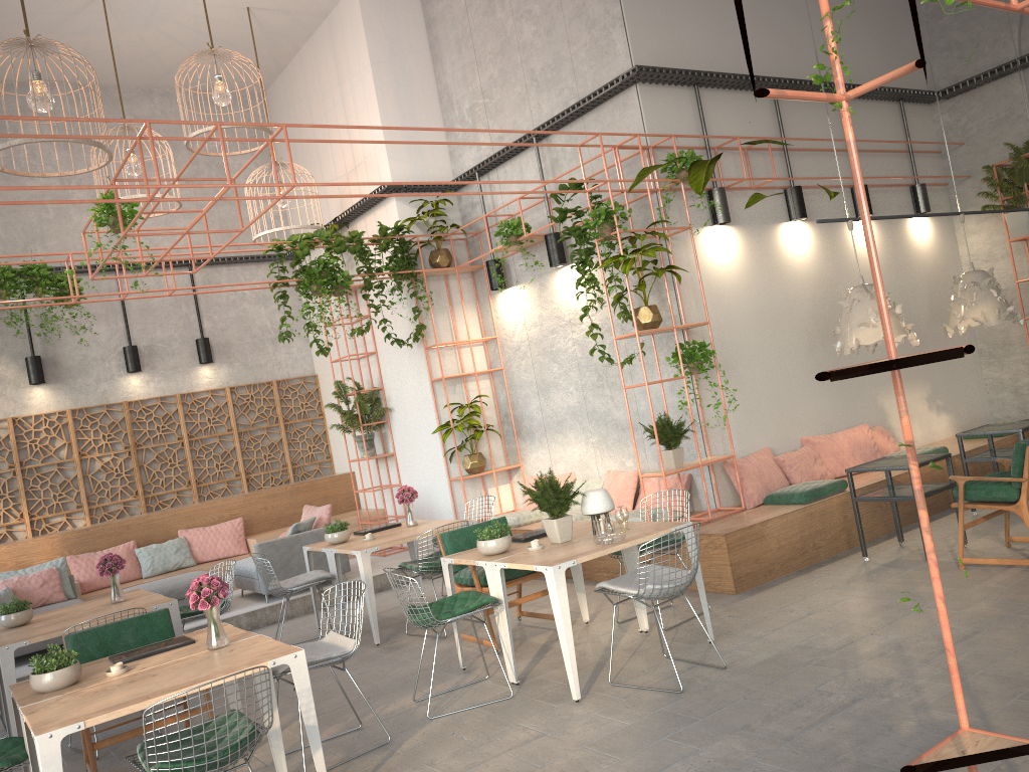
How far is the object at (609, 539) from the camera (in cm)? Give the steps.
Edge pixels: (594, 540), (625, 536)
Physical size ≈ 20.1 cm
Size in pixels = √((625 − 594)² + (540 − 536)²) = 31 px
Focal length ≈ 890 px
Distance = focal length × physical size / size in pixels = 890 × 20.1 / 31 = 577.1 cm
